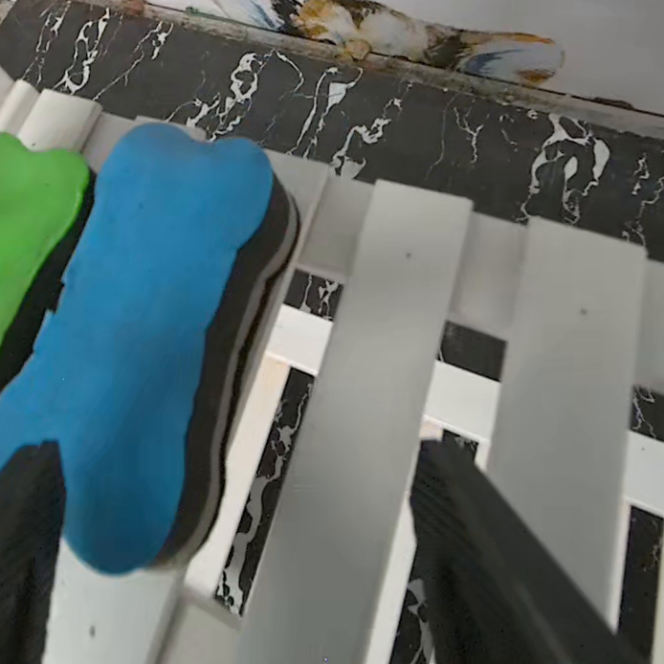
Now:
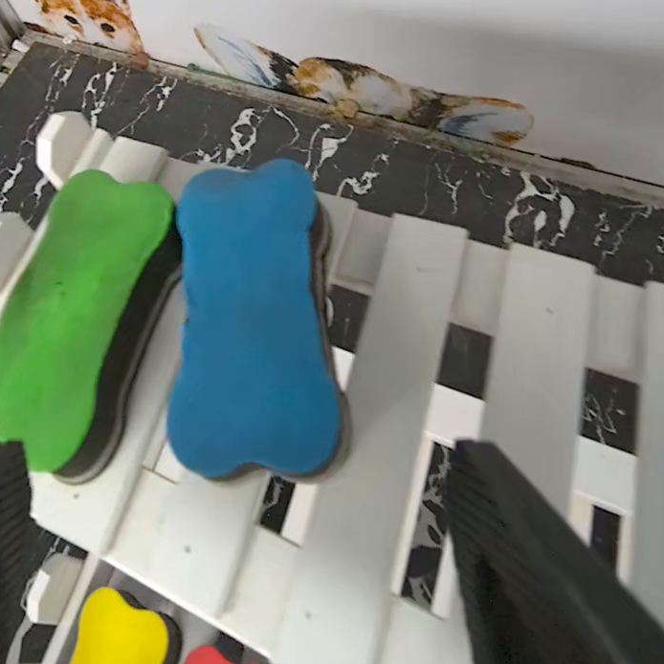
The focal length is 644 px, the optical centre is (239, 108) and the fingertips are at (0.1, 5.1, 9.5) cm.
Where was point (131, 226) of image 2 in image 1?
[36, 206]
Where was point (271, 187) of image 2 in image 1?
[213, 151]
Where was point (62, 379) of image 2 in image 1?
out of view
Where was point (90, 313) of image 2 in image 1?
out of view
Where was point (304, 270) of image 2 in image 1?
[220, 275]
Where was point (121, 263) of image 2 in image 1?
[19, 256]
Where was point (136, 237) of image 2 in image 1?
[40, 221]
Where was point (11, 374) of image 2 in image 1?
out of view
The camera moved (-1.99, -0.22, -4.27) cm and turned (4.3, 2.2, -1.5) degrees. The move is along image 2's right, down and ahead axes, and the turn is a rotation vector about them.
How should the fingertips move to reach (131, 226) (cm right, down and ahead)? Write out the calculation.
Match in image 1: (36, 206)
Lens distortion: small
Corrected for the turn = (36, 206) rotated by (-4.3, -2.2, 1.5) degrees = (2, 252)
Shift in x = 2 − 131 = -129 px
Pixels from centre = 2 − 239 = -237 px
Depth = (focal length × move right − pixels from centre × move ahead) ÷ shift = (644 × (-1.99) − (-237) × (-4.27)) ÷ (-129) = (-1281.56 − 1011.99) ÷ (-129) = -2293.55 ÷ (-129) = 17.8 cm
Right of the camera ≈ -3.0 cm
Down from the camera ≈ 3.0 cm
From the fingertips = (right, down, depth) − fingertips = (-3.0, 3.0, 17.8) − (0.1, 5.1, 9.5) = (-3.1, -2.1, 8.3) cm
Between the fingers? no
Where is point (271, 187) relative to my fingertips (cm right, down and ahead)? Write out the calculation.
Match in image 1: (213, 151)
Lens distortion: small
Corrected for the turn = (213, 151) rotated by (-4.3, -2.2, 1.5) degrees = (186, 199)
Shift in x = 186 − 271 = -85 px
Pixels from centre = 186 − 239 = -53 px
Depth = (focal length × move right − pixels from centre × move ahead) ÷ shift = (644 × (-1.99) − (-53) × (-4.27)) ÷ (-85) = (-1281.56 − 226.31) ÷ (-85) = -1507.87 ÷ (-85) = 17.7 cm
Right of the camera ≈ 0.9 cm
Down from the camera ≈ 2.0 cm
From the fingertips = (right, down, depth) − fingertips = (0.9, 2.0, 17.7) − (0.1, 5.1, 9.5) = (0.8, -3.1, 8.2) cm
Between the fingers? no
